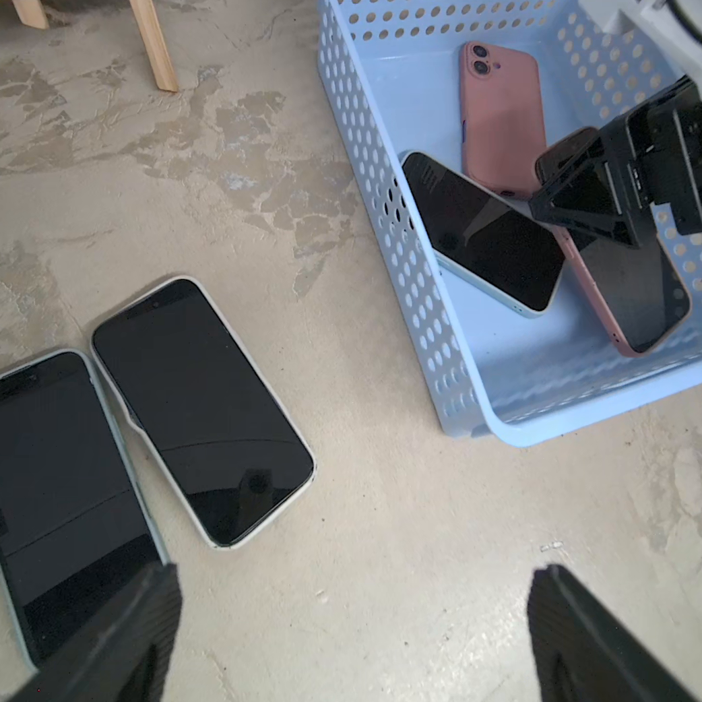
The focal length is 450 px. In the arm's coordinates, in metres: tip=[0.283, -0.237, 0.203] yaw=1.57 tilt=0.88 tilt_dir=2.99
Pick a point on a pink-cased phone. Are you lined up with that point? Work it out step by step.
Pink-cased phone: at (503, 126)
Where the gripper would land if lowered straight down: (306, 553)
Gap right in the picture ≈ 0.151 m
Gap up in the picture ≈ 0.302 m
Picture right, in the arm's axes = (cos(yaw), sin(yaw)) = (cos(1.57), sin(1.57)) = (0.001, 1.000)
Picture up, in the arm's axes = (-sin(yaw), cos(yaw)) = (-1.000, 0.001)
Move = gap right × picture right + gap up × picture up = 0.151 × (0.001, 1.000) + 0.302 × (-1.000, 0.001) = (-0.302, 0.151) m
Target = tip + move = (0.283, -0.237) + (-0.302, 0.151) = (-0.019, -0.086) m
Distance to move = √((-0.302)² + 0.151²) = 0.338 m
Lined up (within 0.02 m)? 0.338 ≥ 0.02, so no
